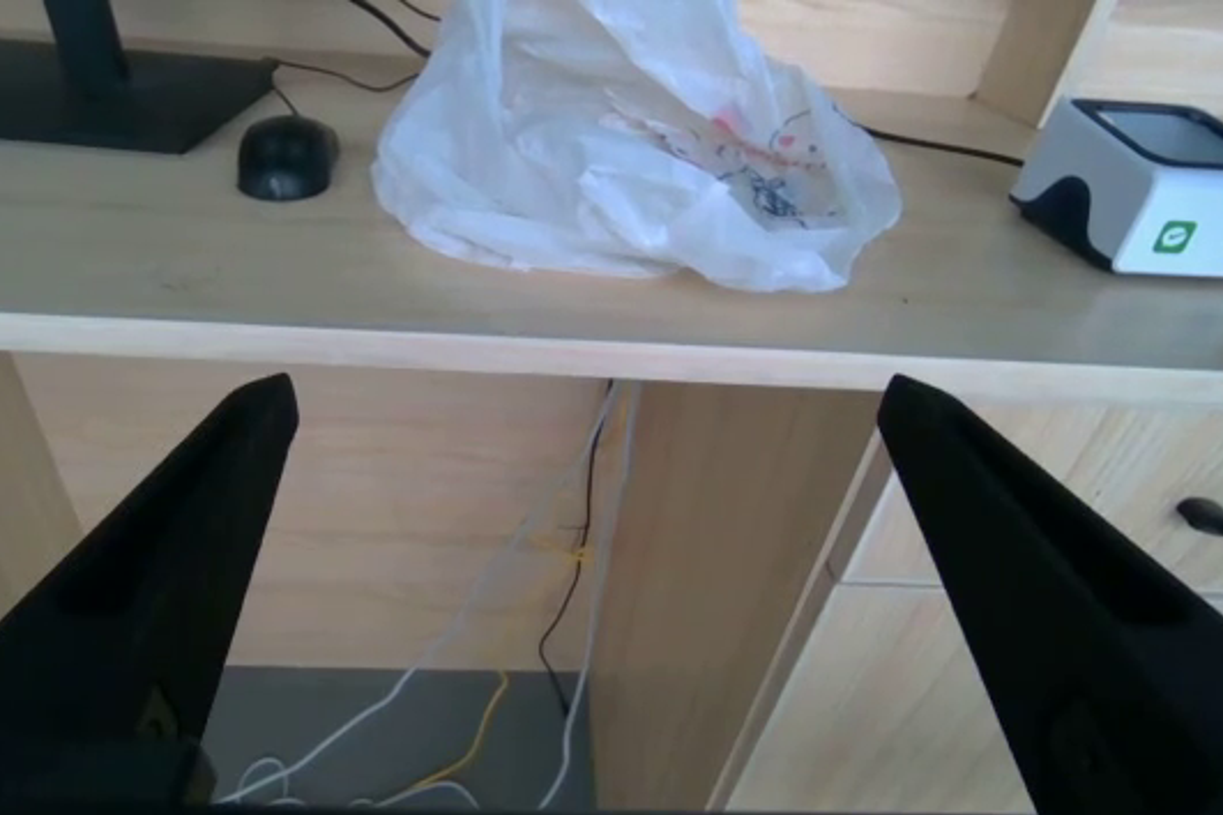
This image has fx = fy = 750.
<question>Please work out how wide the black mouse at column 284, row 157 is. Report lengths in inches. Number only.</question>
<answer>2.1</answer>
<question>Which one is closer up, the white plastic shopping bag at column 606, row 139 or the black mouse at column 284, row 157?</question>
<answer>white plastic shopping bag</answer>
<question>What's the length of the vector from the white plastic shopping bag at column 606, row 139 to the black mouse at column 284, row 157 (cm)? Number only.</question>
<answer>20.2</answer>
